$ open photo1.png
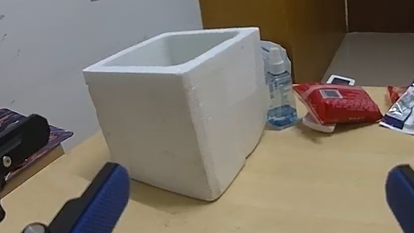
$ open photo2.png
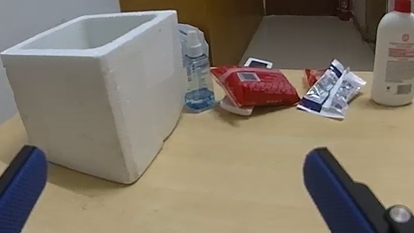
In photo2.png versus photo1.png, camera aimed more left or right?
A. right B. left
A.
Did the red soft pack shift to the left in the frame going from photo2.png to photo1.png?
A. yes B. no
B.
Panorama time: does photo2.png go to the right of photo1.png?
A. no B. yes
B.
